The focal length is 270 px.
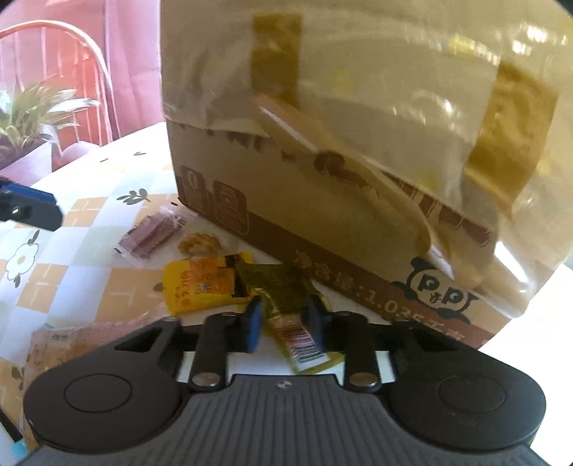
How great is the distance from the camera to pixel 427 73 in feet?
0.25

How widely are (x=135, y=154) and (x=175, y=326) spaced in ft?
1.21

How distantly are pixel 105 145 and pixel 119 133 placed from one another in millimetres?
66

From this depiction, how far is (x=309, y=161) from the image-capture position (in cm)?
13.6

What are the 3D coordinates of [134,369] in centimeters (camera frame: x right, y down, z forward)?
(-3.9, 3.3, 5.5)

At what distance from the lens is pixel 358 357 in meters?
0.07

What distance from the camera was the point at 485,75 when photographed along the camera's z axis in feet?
0.21

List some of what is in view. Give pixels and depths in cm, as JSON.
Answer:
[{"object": "yellow packet", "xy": [198, 289], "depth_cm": 17.3}, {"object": "pinkish packet", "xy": [71, 341], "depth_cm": 13.7}, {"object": "green packet", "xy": [287, 287], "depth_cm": 17.2}, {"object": "pale round snack", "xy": [198, 245], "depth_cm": 20.8}]

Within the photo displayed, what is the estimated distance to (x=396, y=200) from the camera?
0.12 metres

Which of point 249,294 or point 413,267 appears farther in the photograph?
point 249,294

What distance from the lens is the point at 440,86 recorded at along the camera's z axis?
77 millimetres

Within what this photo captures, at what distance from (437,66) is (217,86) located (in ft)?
0.40

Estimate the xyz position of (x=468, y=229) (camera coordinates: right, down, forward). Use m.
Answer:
(0.085, -0.004, 0.102)

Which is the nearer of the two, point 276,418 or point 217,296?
point 276,418

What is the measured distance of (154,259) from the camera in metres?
0.20

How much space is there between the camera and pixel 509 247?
0.09 meters

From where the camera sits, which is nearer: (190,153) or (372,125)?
(372,125)

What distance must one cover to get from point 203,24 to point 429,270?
19.3cm
